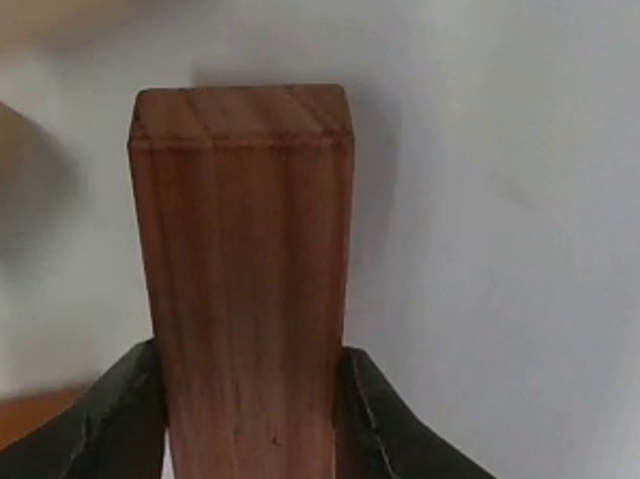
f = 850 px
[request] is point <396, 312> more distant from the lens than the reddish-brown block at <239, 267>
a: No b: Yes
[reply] b: Yes
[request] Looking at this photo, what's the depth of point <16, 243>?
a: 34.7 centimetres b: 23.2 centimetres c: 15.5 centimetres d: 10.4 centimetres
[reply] c: 15.5 centimetres
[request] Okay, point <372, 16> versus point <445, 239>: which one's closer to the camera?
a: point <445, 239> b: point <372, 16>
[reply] b: point <372, 16>
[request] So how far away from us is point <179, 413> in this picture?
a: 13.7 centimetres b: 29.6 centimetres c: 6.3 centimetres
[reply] a: 13.7 centimetres
